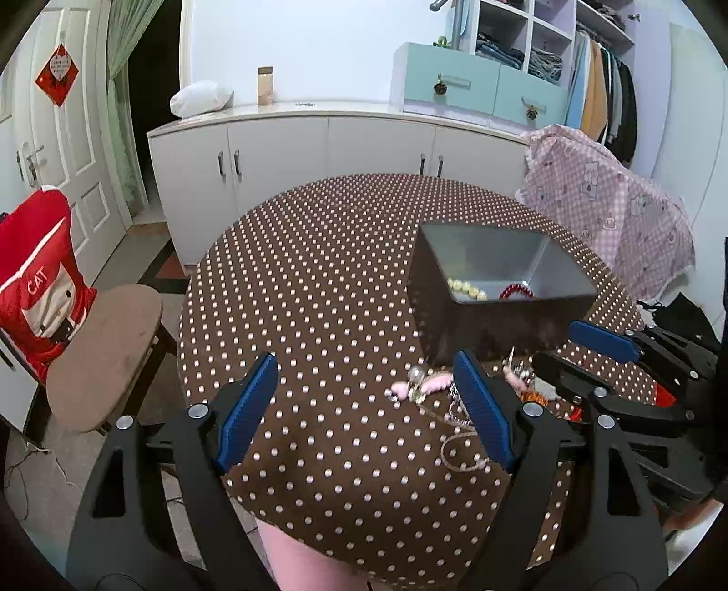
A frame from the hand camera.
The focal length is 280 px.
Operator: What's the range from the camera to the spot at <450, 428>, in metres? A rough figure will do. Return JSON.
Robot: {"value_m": 0.16}
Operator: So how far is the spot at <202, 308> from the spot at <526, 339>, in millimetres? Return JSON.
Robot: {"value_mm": 270}
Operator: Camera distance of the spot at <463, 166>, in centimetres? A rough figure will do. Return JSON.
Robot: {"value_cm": 96}
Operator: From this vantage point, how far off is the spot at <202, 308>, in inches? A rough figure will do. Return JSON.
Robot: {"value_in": 9}
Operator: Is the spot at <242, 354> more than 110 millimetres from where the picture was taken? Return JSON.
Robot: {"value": true}
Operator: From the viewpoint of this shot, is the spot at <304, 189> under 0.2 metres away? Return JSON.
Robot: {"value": false}
